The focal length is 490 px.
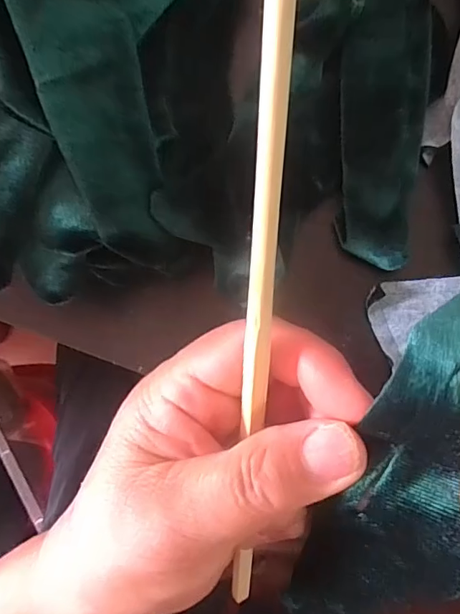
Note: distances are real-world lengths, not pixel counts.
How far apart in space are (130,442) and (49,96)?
13.3 cm

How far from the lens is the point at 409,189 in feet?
0.80

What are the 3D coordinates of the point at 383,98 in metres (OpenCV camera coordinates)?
(0.076, -0.098, 0.240)

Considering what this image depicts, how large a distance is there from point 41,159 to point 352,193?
13.8cm

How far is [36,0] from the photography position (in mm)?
194

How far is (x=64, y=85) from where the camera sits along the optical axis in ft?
0.64

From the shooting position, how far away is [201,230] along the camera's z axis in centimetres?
22.1

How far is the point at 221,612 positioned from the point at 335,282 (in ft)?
0.58

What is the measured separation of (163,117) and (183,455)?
0.15 m

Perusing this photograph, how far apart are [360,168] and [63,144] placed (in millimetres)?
134

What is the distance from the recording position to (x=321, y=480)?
127 millimetres

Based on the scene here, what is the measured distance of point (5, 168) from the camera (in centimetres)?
20.6

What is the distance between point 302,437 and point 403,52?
0.20 metres

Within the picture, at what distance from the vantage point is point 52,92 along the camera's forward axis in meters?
0.20

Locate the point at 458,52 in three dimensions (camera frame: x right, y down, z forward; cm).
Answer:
(11.5, -12.4, 24.6)

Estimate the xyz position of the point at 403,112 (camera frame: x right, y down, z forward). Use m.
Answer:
(0.086, -0.092, 0.240)

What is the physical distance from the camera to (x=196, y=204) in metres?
0.22

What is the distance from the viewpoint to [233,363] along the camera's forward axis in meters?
0.14
